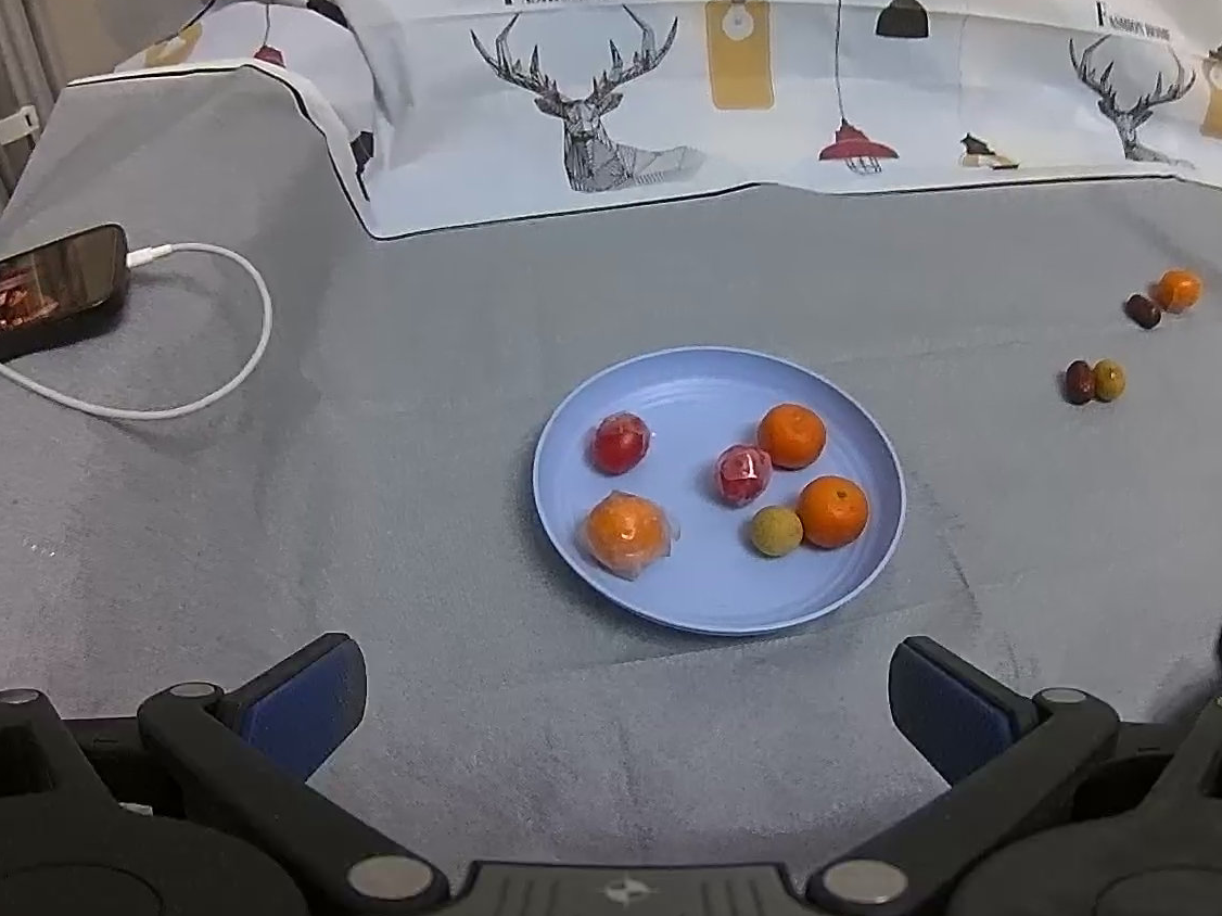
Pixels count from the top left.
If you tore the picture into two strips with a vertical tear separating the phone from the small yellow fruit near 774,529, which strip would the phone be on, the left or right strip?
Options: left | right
left
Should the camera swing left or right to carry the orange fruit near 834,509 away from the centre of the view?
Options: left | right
left
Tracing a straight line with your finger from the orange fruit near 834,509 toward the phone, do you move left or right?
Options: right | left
left
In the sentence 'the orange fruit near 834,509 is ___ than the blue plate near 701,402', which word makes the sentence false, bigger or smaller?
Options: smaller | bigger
bigger
